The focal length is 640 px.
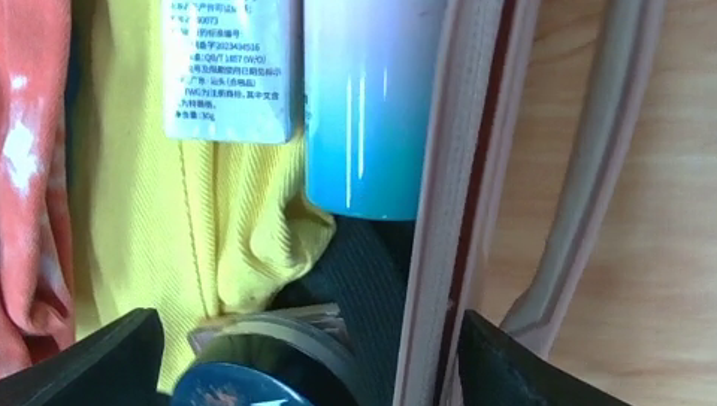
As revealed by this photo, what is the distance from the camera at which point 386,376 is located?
7.22 inches

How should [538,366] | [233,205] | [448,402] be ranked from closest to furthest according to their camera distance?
[538,366], [448,402], [233,205]

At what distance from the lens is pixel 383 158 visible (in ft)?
0.494

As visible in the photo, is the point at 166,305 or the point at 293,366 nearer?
the point at 293,366

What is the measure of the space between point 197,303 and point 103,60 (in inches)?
3.31

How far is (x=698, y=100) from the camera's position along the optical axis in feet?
0.638

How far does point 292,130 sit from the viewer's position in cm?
17.2

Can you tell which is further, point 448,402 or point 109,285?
point 109,285

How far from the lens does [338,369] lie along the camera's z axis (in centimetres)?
18.5

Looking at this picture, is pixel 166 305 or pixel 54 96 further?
pixel 166 305

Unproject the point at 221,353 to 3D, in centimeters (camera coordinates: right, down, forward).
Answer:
(-4.1, 4.5, 18.7)

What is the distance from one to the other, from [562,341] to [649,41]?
0.332 feet

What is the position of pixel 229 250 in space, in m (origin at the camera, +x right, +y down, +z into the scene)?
(-0.042, 0.015, 0.205)

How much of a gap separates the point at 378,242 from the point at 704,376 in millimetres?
118

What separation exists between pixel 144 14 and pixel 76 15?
0.072 ft

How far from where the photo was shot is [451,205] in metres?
0.123

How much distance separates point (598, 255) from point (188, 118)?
13.7 cm

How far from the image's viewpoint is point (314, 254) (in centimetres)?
19.6

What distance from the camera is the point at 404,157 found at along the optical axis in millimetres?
149

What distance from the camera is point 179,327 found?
22.0cm

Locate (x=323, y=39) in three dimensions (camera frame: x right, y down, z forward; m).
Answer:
(-0.008, -0.037, 0.150)

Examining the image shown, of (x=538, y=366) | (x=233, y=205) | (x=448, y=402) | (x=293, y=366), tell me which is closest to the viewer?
(x=538, y=366)

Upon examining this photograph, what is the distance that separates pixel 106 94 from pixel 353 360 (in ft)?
0.365
